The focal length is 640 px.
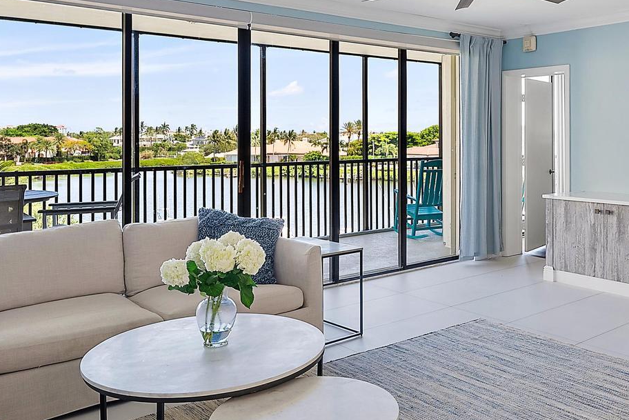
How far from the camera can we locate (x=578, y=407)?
3.16 metres

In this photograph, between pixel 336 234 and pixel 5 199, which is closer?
pixel 5 199

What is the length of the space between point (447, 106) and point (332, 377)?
4.52m

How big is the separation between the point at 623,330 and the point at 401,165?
253 cm

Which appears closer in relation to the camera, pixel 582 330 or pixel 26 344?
pixel 26 344

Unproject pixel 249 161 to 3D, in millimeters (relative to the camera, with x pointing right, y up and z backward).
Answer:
(-489, 398, -5205)

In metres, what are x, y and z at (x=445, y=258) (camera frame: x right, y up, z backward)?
(1.40, -0.50, -6.73)

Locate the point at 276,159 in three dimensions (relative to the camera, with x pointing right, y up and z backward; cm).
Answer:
(-30, 45, -564)

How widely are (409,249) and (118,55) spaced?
12.7ft

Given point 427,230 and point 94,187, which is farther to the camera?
point 427,230

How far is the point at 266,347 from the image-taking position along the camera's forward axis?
276cm

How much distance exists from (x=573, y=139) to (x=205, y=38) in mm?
3574

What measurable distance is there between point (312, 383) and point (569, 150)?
454cm

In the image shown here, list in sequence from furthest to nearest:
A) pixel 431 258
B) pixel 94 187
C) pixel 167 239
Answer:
pixel 431 258
pixel 94 187
pixel 167 239

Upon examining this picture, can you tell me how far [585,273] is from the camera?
5389mm

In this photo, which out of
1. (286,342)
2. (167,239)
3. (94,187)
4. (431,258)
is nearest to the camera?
(286,342)

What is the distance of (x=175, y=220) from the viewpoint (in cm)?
425

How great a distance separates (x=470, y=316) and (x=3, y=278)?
2.97 metres

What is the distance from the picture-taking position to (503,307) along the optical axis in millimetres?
4943

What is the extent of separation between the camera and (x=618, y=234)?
199 inches

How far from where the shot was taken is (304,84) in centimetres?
558

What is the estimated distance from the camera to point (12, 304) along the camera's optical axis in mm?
3654

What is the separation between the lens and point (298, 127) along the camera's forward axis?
5.61 metres
